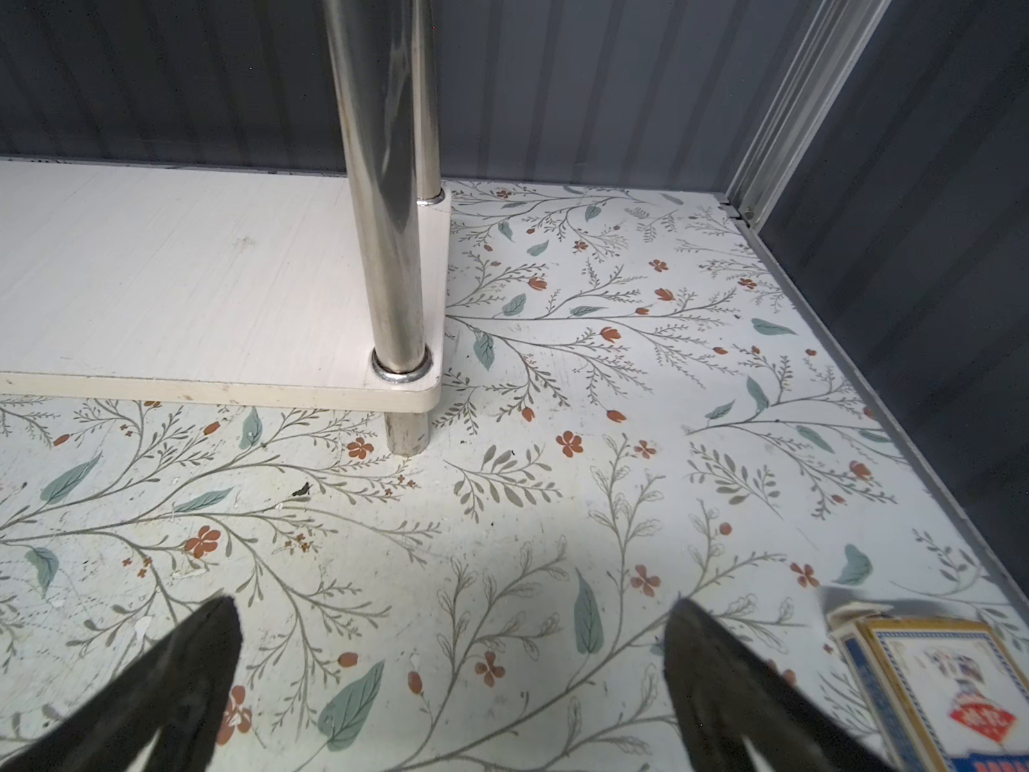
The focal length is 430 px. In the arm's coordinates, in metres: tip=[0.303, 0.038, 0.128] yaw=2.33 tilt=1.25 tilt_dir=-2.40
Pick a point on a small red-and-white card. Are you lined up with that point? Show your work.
Small red-and-white card: pixel (954, 688)
Going straight down, the gripper lands at: (444, 725)
Error right in the picture ≈ 0.210 m
Error up in the picture ≈ 0.010 m
Picture right, in the arm's axes = (cos(yaw), sin(yaw)) = (cos(2.33), sin(2.33)) = (-0.688, 0.725)
Picture up, in the arm's axes = (-sin(yaw), cos(yaw)) = (-0.725, -0.688)
Move = error right × picture right + error up × picture up = 0.210 × (-0.688, 0.725) + 0.010 × (-0.725, -0.688) = (-0.152, 0.145) m
Target = tip + move = (0.303, 0.038) + (-0.152, 0.145) = (0.151, 0.183) m
Distance to move = √((-0.152)² + 0.145²) = 0.210 m
Lined up (within 0.02 m)? 0.210 ≥ 0.02, so no
